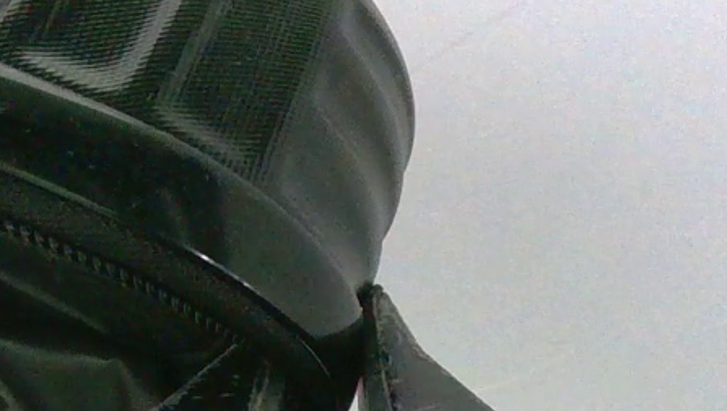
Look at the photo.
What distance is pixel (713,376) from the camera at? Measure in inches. 13.2 in
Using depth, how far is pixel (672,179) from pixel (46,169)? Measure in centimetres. 32.7 cm
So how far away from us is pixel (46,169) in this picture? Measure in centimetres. 9.1 cm
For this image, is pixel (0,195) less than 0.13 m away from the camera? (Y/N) Y
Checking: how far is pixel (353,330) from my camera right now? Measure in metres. 0.114 m
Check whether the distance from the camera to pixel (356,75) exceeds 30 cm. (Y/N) N
